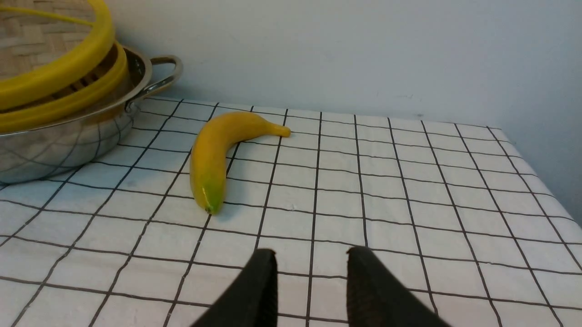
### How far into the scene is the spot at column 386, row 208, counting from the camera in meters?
Somewhere near 0.413 m.

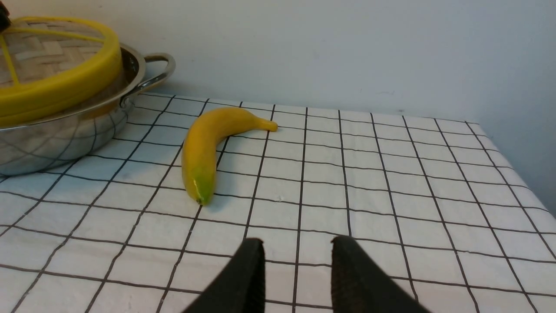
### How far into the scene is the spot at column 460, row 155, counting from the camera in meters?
Somewhere near 0.510 m.

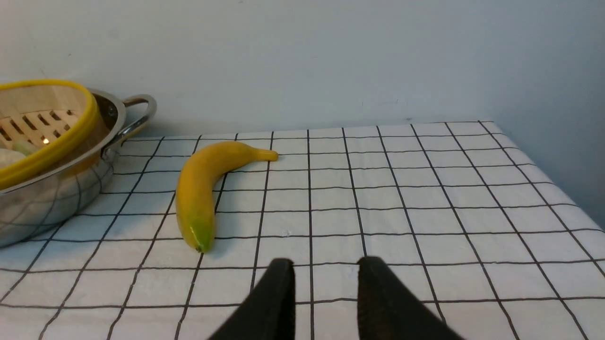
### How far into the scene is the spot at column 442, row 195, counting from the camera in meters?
Somewhere near 0.451 m.

